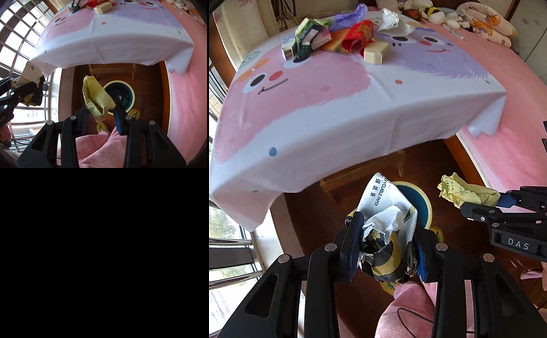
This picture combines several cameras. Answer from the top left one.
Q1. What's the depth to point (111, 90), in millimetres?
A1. 678mm

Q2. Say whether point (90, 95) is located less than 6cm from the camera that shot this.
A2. No

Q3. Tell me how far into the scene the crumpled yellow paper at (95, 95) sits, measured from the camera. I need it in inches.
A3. 4.3in

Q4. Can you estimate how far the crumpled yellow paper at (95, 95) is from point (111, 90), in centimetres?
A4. 57.9cm

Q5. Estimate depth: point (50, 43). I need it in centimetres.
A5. 22.2cm

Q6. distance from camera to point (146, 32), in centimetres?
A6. 13.9cm

